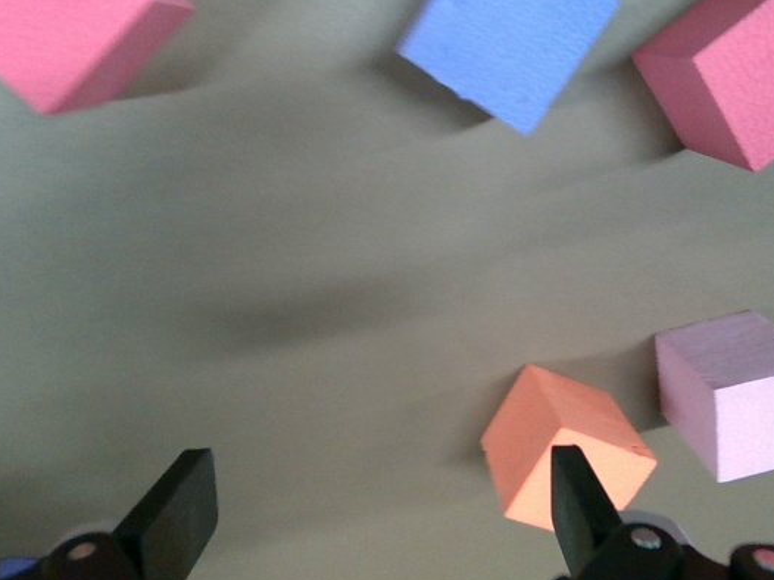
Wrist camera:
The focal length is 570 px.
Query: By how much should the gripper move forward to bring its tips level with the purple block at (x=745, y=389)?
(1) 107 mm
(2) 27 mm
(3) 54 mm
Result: (1) 107 mm
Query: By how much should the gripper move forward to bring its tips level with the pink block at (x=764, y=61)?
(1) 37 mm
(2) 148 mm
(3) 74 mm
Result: (3) 74 mm
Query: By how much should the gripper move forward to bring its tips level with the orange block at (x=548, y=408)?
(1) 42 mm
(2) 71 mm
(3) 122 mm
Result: (3) 122 mm
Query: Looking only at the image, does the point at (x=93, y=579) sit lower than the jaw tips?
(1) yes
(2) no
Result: (1) yes
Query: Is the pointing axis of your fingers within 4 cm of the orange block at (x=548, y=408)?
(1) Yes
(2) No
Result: (2) No
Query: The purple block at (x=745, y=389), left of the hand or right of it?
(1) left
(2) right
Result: (2) right
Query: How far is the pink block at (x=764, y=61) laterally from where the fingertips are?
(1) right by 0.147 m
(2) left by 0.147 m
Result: (1) right by 0.147 m
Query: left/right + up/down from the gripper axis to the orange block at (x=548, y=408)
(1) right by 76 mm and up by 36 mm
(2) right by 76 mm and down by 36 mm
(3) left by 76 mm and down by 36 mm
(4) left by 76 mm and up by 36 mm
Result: (2) right by 76 mm and down by 36 mm
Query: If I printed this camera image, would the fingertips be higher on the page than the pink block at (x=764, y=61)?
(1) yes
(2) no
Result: (2) no
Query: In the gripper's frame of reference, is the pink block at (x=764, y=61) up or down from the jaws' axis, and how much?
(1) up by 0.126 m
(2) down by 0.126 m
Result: (1) up by 0.126 m
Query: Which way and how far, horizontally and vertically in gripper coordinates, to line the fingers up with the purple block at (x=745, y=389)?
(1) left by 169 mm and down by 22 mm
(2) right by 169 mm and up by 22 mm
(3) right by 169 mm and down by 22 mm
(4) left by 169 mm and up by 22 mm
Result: (3) right by 169 mm and down by 22 mm
